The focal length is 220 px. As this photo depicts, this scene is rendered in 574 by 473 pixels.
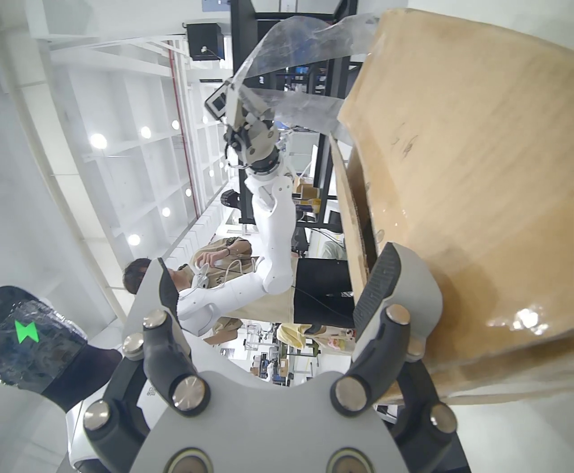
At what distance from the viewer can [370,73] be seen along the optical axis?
0.226 metres

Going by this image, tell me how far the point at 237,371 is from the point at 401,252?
0.501 m

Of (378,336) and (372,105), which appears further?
(372,105)

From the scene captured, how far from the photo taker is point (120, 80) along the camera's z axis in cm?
348.3

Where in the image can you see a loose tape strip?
(309, 104)

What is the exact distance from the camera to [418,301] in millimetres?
76

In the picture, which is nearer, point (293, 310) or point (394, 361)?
point (394, 361)

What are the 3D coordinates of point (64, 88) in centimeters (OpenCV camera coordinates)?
(-307.0, -199.4, 266.1)

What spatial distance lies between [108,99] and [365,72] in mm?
4796

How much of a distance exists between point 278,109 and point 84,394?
0.578m

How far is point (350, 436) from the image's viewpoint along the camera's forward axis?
0.170 feet

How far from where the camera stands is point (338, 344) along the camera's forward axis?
1201 mm

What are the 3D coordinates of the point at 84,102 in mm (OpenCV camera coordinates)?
(-3029, -1950, 2970)

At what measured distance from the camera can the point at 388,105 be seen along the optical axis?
18.7 cm

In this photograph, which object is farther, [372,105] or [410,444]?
[372,105]

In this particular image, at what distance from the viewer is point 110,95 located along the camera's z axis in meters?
3.366

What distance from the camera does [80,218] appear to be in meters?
3.028

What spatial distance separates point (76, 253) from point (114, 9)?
325.7cm
